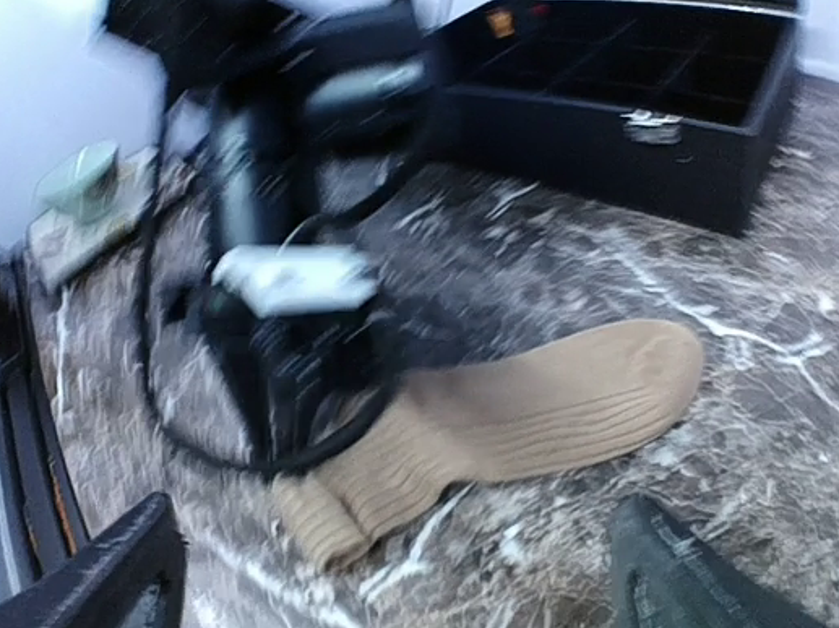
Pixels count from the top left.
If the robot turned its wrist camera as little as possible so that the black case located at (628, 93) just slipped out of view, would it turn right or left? left
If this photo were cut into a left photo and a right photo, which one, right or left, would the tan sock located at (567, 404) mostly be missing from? left
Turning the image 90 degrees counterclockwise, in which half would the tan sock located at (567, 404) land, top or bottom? top
